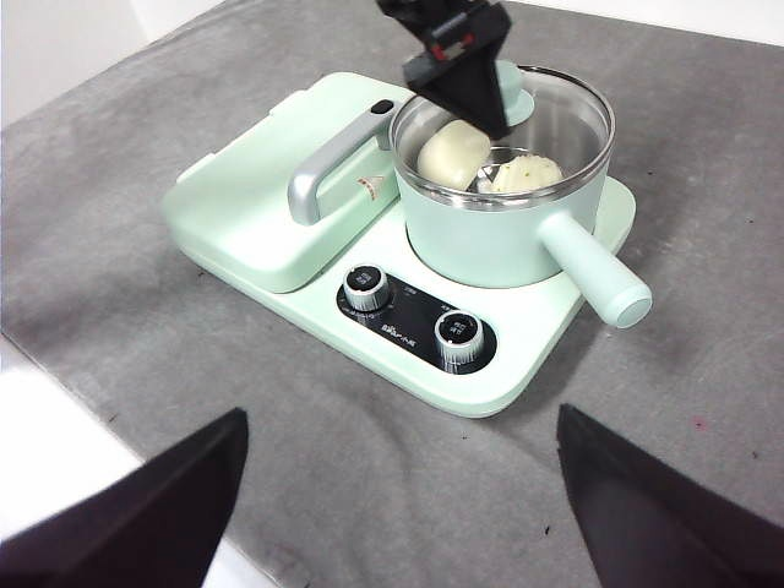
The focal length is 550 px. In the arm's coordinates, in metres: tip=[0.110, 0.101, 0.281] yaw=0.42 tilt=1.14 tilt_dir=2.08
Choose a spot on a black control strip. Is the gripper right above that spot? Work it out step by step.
Black control strip: pixel (404, 321)
Going straight down, the gripper lands: below the picture
Offset right in the picture ≈ -0.033 m
Offset up in the picture ≈ 0.200 m
Picture right, in the arm's axes = (cos(yaw), sin(yaw)) = (cos(0.42), sin(0.42)) = (0.913, 0.408)
Picture up, in the arm's axes = (-sin(yaw), cos(yaw)) = (-0.408, 0.913)
Move = offset right × picture right + offset up × picture up = -0.033 × (0.913, 0.408) + 0.200 × (-0.408, 0.913) = (-0.112, 0.169) m
Target = tip + move = (0.110, 0.101) + (-0.112, 0.169) = (-0.002, 0.270) m
Length of the move = √((-0.112)² + 0.169²) = 0.203 m
Lined up (within 0.02 m)? 0.203 ≥ 0.02, so no
